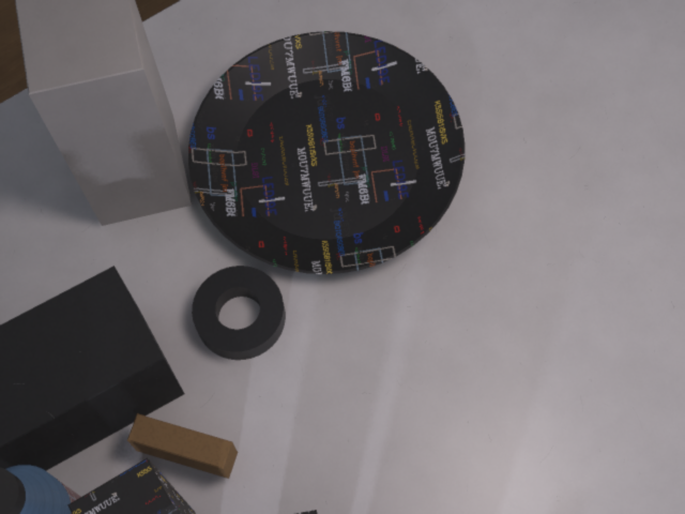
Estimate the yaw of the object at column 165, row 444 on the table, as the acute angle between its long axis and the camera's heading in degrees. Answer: 70
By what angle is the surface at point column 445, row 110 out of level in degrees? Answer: 29
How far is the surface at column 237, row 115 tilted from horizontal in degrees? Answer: 24
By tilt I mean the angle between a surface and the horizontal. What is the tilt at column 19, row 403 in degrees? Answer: 0
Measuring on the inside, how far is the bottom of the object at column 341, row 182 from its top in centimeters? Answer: 1.6
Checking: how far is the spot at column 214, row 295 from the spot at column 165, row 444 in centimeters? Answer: 11.6
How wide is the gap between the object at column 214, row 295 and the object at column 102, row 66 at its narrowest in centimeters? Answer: 6.7
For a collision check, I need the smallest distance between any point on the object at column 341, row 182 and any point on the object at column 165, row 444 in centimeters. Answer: 13.2
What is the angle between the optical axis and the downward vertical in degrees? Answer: 24
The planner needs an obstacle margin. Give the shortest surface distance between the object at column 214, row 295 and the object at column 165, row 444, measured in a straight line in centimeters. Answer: 6.2
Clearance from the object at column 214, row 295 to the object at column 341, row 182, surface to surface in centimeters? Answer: 0.6
